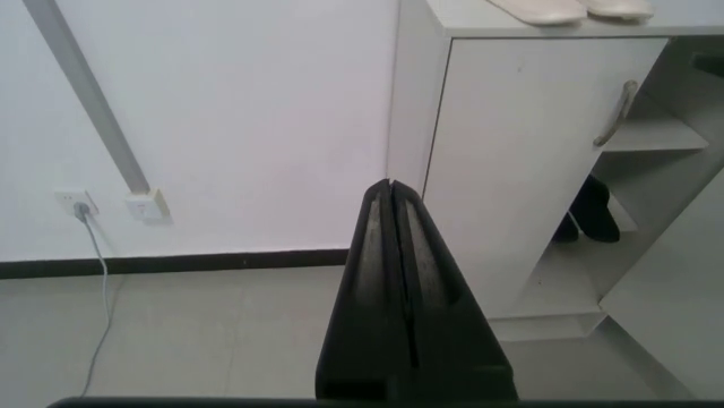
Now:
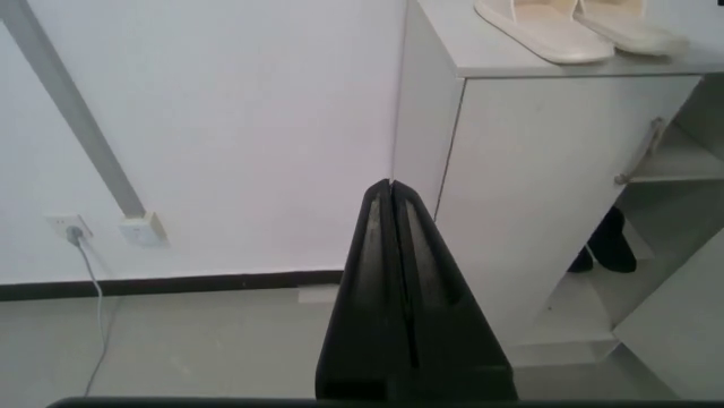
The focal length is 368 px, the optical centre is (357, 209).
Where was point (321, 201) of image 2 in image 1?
[320, 178]
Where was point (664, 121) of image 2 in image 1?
[636, 85]
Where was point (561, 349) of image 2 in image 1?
[551, 324]
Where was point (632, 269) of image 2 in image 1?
[616, 239]
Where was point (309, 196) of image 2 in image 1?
[308, 173]
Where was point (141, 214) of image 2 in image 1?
[146, 191]
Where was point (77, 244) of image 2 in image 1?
[84, 220]
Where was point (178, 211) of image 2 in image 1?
[181, 187]
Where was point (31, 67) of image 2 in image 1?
[44, 42]
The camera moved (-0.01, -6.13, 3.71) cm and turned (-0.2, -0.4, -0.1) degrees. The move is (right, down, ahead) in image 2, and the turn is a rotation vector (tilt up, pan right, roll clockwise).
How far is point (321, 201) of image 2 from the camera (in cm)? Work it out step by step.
Match in image 1: (320, 178)
Lens distortion: small
Corrected for the turn = (320, 178) rotated by (0.2, 0.4, 0.1) degrees = (323, 177)
Shift in y = 177 - 201 = -24 px
Pixels from centre = 177 - 209 = -32 px
Depth = (focal length * move down - pixels from centre * move ahead) / shift = (368 * (-6.13) - (-32) * 3.71) / (-24) = (-2255.84 - (-118.72)) / (-24) = -2137.12 / (-24) = 89.0 cm
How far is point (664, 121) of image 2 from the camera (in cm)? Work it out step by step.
Match in image 1: (636, 85)
Lens distortion: too large to triangulate
Depth ≈ 44.4 cm
